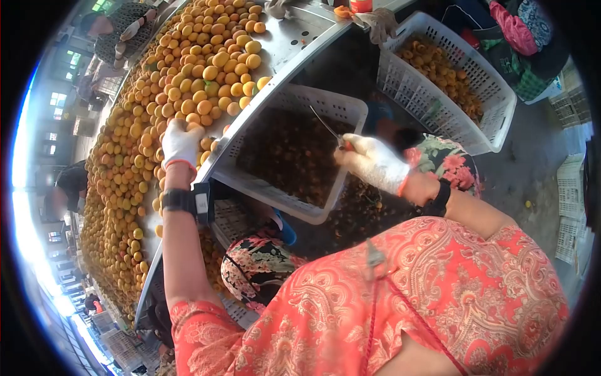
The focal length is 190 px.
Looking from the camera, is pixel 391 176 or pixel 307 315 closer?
pixel 307 315

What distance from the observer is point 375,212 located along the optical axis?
0.71 m

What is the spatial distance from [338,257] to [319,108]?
1.768ft

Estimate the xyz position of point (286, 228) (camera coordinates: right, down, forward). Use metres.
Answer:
(-0.084, 0.181, 0.794)

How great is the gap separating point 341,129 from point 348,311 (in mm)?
596

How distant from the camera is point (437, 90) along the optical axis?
1.383 feet

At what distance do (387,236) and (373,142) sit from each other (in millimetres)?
141

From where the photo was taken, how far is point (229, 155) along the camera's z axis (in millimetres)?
799

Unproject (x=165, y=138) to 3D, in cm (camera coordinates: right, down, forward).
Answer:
(-26.9, -8.9, 28.6)

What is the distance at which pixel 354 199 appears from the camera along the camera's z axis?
0.72 m

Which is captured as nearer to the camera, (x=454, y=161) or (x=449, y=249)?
(x=449, y=249)

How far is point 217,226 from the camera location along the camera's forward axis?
64.0cm

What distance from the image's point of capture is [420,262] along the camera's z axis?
6.78 inches

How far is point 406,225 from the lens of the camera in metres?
0.24

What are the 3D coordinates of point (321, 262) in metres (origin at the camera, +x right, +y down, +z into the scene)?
(0.021, 0.113, 0.263)

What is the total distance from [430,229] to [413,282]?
0.07 m

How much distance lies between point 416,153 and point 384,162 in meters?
0.16

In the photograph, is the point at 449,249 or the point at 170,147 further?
the point at 170,147

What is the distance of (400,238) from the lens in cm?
21.8

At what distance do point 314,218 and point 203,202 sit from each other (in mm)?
287

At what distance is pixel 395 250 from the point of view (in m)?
0.21
